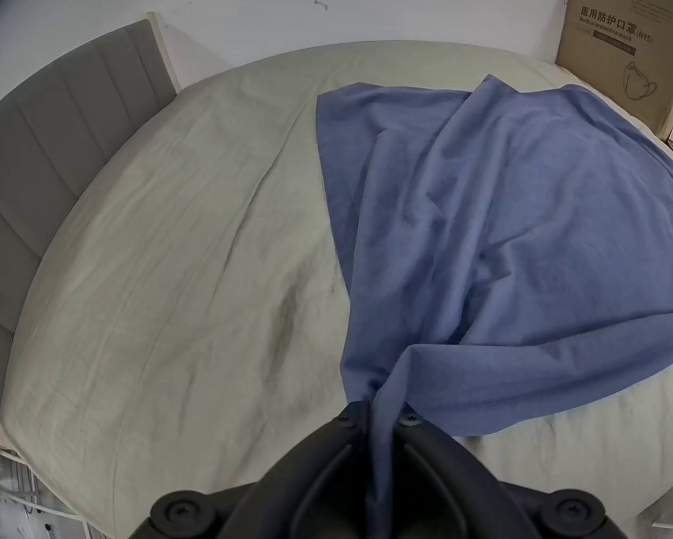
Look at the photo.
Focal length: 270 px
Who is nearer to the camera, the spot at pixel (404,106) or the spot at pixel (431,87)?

the spot at pixel (404,106)

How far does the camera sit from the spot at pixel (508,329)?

about 12.7 cm

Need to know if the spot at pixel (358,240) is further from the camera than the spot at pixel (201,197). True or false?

false

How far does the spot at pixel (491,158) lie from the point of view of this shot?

about 21.1 cm

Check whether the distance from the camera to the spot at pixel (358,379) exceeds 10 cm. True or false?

true

